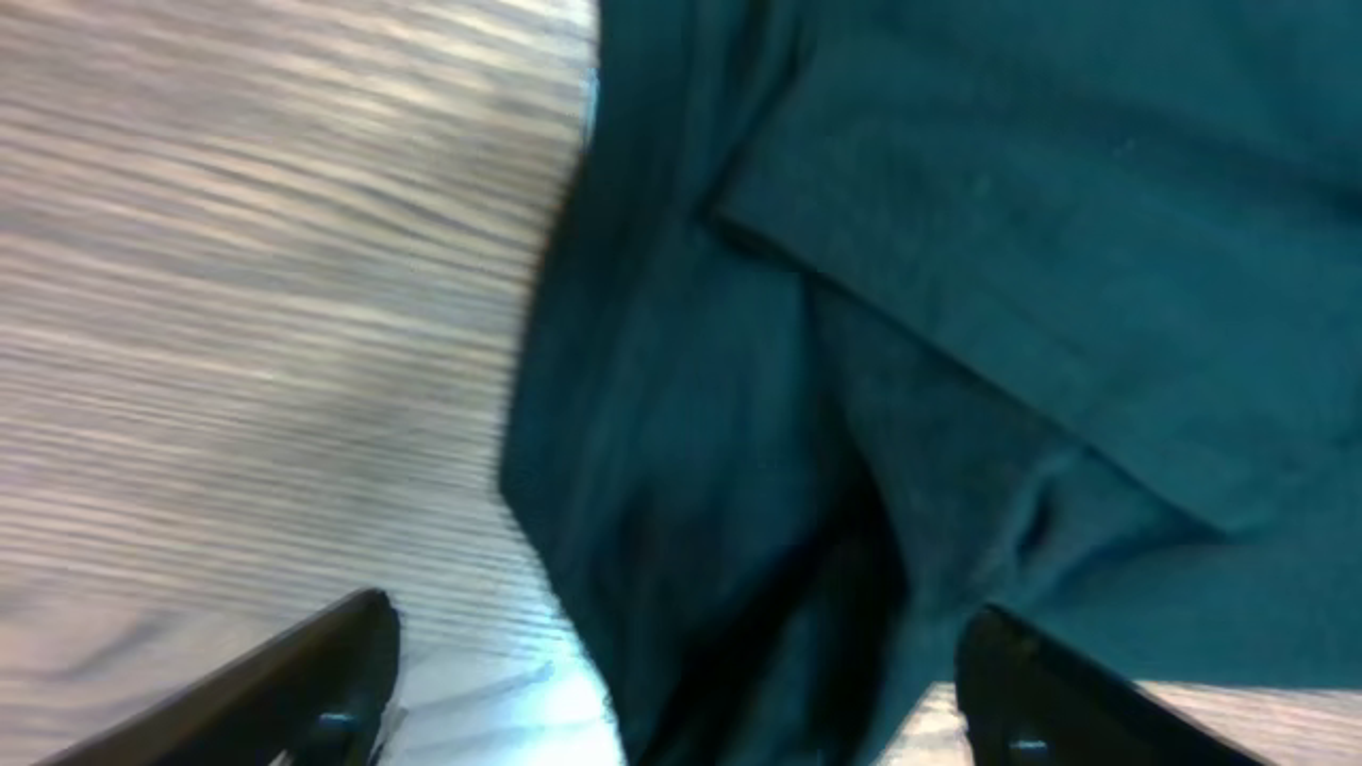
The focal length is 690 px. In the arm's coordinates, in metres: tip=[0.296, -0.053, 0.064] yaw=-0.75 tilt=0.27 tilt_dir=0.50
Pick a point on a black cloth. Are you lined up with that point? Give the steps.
Black cloth: pixel (943, 360)
Where the gripper would land: (653, 467)
Offset right in the picture ~ 0.069 m
Offset up in the picture ~ 0.026 m
Picture right, in the arm's axes = (cos(yaw), sin(yaw)) = (cos(-0.75), sin(-0.75)) = (0.732, -0.682)
Picture up, in the arm's axes = (-sin(yaw), cos(yaw)) = (0.682, 0.732)
Move = offset right * picture right + offset up * picture up = 0.069 * (0.732, -0.682) + 0.026 * (0.682, 0.732) = (0.068, -0.028) m
Target = tip + move = (0.296, -0.053) + (0.068, -0.028) = (0.364, -0.081) m
Length of the move = sqrt(0.068**2 + (-0.028)**2) = 0.074 m
Lined up (within 0.02 m)? 0.074 >= 0.02, so no
